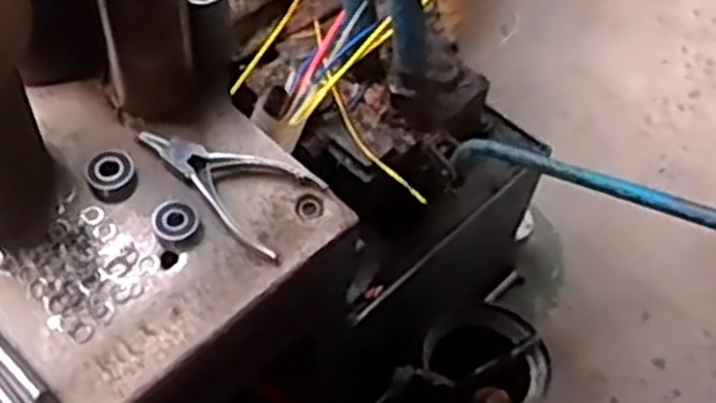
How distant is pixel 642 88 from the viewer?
128.5 centimetres

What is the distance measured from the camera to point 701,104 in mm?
1278

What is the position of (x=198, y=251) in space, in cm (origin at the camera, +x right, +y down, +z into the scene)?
(-10.7, 3.4, 59.1)

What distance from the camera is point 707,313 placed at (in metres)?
1.070

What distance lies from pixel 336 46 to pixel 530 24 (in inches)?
25.10

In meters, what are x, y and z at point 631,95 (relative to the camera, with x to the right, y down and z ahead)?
(0.368, -0.146, 1.279)

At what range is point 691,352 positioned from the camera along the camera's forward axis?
1.057 meters

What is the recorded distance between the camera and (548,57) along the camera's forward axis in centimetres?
129.5

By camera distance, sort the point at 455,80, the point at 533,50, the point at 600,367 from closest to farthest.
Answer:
the point at 455,80, the point at 600,367, the point at 533,50

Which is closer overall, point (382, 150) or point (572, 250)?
point (382, 150)

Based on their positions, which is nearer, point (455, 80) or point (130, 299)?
point (130, 299)

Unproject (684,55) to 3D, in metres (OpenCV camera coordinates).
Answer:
(0.452, -0.206, 1.327)

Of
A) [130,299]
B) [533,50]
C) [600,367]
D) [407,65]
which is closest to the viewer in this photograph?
[130,299]

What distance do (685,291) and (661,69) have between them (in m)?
0.367

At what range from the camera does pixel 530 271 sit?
1089 mm

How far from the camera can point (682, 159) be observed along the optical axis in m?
1.246

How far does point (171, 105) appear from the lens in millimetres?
649

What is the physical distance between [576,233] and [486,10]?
39.6 centimetres

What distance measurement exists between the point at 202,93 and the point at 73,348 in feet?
0.715

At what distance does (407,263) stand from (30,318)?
37.1 centimetres

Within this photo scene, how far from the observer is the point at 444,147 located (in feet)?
2.540

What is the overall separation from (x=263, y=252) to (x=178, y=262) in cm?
5.7

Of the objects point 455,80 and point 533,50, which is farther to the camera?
point 533,50
